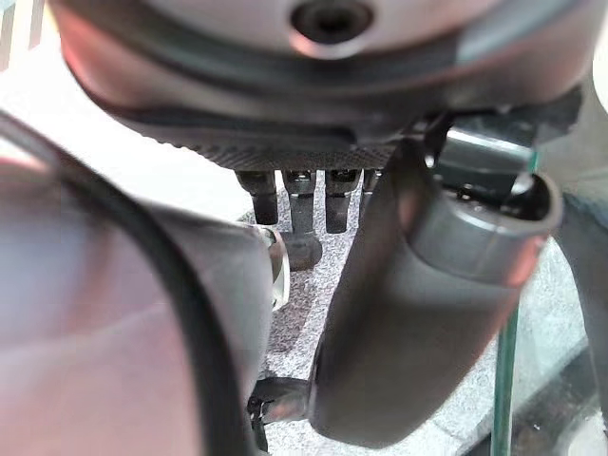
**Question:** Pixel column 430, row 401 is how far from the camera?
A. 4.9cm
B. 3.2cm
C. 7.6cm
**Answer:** C

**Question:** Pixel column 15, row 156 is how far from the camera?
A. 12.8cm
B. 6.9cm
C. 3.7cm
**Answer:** B

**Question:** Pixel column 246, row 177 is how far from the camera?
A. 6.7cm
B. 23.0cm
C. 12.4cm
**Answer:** C

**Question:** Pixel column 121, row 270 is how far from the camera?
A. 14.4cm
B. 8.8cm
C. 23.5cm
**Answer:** B

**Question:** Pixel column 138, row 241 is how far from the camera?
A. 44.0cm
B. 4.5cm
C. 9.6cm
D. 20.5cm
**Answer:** C

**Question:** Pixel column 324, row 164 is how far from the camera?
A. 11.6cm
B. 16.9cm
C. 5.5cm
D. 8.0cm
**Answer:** D

